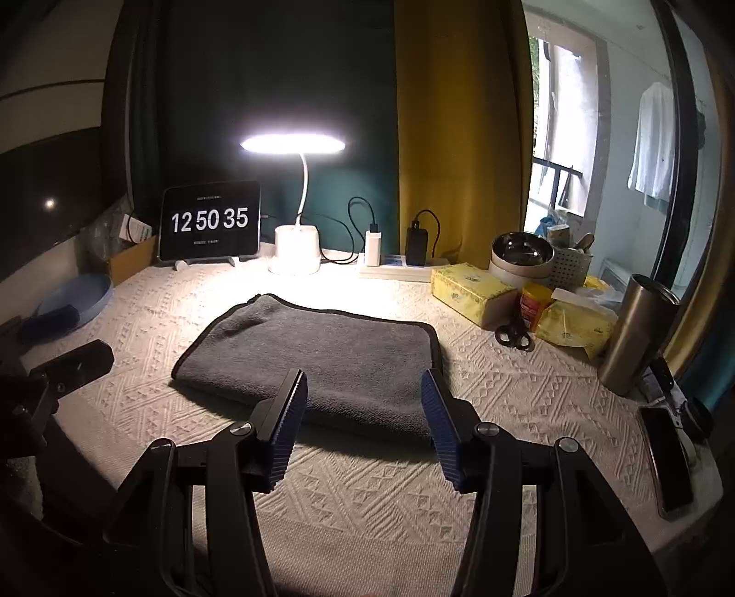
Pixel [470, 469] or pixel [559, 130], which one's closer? That's pixel [470, 469].
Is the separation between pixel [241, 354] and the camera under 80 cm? yes
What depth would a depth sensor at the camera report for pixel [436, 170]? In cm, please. It's roughly 50.4 cm from the lens.
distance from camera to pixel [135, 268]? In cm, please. Maybe 48.5 cm.
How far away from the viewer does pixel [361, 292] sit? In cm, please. It's 49.0 cm away.
